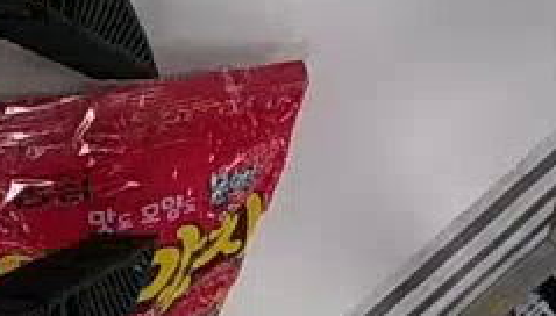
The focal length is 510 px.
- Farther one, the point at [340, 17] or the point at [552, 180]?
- The point at [552, 180]
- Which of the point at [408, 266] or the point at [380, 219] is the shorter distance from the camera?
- The point at [380, 219]
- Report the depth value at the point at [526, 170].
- 3.42 m
